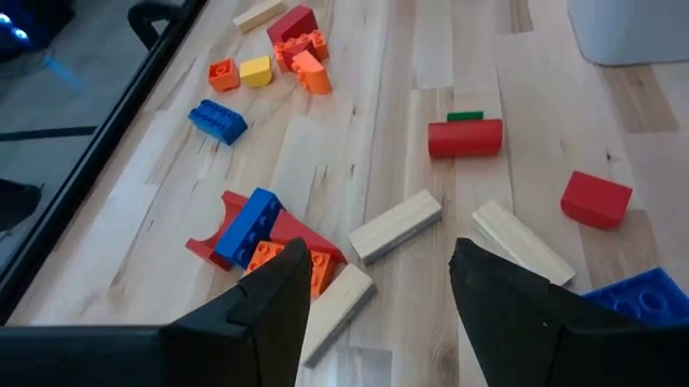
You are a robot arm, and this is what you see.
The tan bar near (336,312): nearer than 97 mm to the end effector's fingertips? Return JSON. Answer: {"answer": false}
